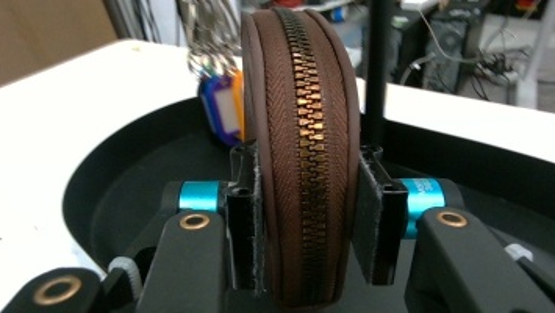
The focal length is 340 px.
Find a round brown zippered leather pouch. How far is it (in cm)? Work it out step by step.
Location: (300, 89)
Edges: (258, 160), (358, 154)
Size in the image = sqrt((358 - 258)**2 + (160 - 154)**2) = 100 px
Real size ~ 2.8 cm
Distance from the camera = focal length * real size / size in the image = 340 * 2.8 / 100 = 9.5 cm
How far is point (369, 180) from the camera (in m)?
0.090
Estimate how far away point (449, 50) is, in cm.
134.7
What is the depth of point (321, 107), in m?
0.090
